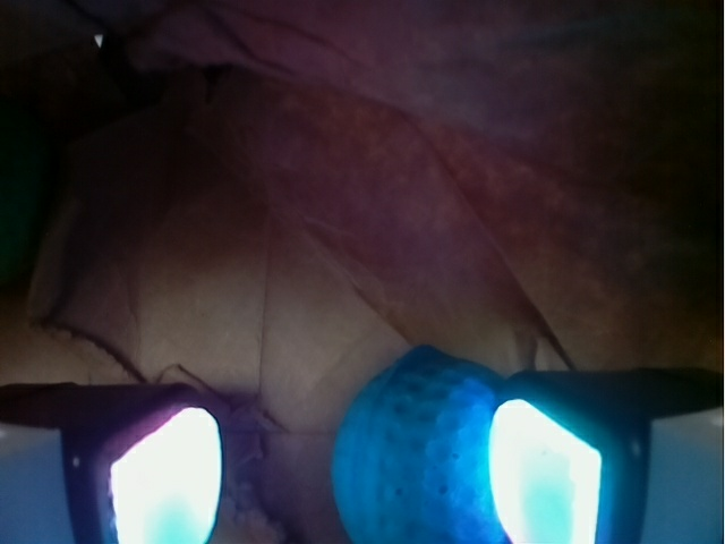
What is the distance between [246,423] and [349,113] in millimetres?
91

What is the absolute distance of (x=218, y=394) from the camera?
3.68 inches

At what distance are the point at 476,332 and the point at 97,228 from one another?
0.106m

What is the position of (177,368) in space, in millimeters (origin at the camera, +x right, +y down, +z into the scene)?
(-43, 23, 94)

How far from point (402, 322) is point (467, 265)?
0.085ft

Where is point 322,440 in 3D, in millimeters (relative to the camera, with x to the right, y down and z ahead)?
(-6, 41, 94)

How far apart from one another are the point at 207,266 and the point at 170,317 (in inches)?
0.65

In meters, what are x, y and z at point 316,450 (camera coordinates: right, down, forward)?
(-0.007, 0.043, 0.093)

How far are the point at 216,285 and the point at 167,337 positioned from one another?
1.8cm

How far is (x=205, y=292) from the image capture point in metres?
0.099

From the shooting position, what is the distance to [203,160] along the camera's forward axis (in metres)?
0.108

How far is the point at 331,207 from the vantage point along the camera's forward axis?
110 millimetres

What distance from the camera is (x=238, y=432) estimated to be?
9.2 centimetres

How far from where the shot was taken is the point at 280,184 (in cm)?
11.1

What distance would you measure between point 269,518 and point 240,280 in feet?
0.196

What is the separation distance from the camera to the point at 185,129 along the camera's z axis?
0.109m

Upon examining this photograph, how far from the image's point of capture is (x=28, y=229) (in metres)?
0.082

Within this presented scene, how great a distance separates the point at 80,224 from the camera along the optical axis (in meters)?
0.091
